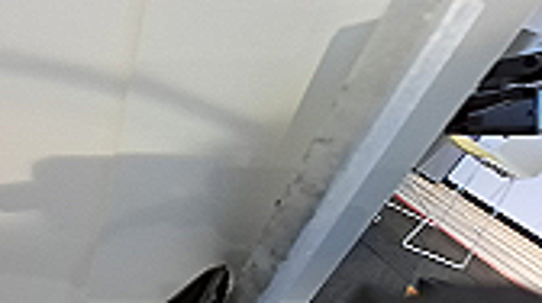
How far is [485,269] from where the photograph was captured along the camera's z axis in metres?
2.195

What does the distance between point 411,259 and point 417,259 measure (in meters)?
0.066

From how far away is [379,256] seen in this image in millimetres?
1771

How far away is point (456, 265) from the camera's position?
6.734 ft

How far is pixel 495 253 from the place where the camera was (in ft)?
7.768

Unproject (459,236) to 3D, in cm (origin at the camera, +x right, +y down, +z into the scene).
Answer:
(163.4, 66.1, 244.3)

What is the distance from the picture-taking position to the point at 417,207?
8.723 ft

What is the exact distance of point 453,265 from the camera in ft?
6.683

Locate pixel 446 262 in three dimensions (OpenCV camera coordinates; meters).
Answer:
(1.280, 0.739, 2.052)

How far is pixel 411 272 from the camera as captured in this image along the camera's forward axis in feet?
5.802

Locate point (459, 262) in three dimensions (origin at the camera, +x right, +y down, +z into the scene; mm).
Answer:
(1417, 763, 2118)

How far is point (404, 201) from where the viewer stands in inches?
104.66

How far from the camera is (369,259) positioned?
170.6cm

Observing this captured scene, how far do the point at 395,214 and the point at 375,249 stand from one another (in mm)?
666
